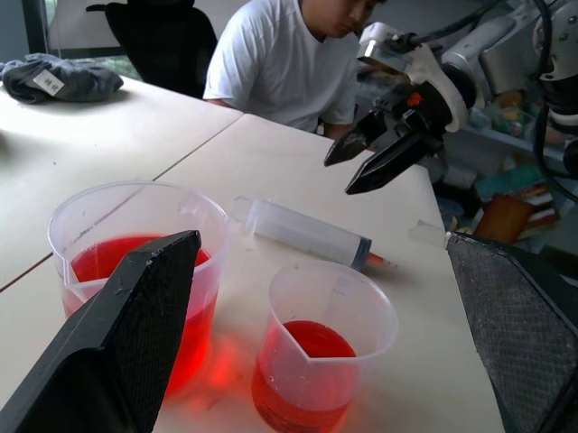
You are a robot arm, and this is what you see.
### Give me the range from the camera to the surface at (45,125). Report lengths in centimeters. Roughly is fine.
~48 cm

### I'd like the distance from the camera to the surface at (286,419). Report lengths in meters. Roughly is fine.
~0.21 m

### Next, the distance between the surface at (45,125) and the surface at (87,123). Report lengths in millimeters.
~53 mm

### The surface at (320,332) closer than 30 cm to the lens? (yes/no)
yes

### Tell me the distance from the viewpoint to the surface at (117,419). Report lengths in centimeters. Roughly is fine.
~6 cm

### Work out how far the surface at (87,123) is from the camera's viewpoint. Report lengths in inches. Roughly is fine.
~20 in

